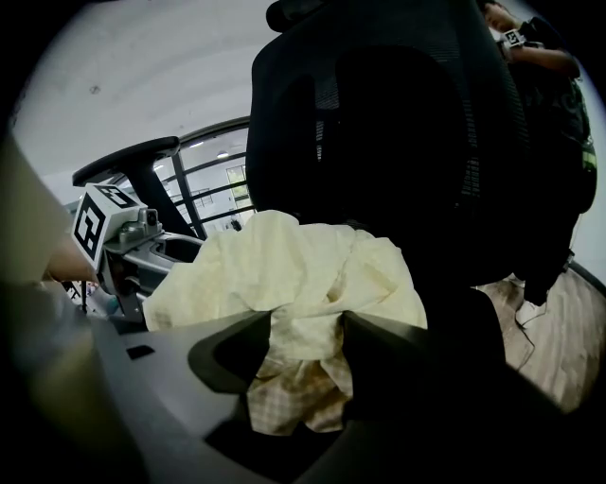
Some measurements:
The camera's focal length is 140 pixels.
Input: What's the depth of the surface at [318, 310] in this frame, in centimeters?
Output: It's about 9cm away.
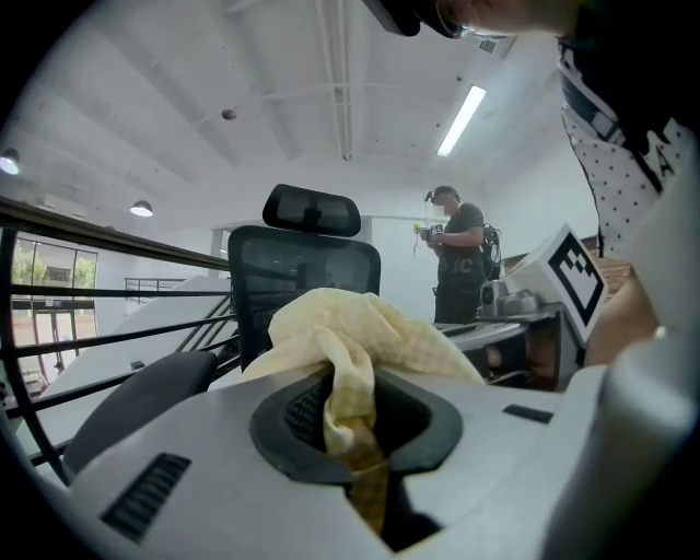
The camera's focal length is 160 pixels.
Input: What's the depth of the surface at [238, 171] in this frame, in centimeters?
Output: It's about 294cm away.
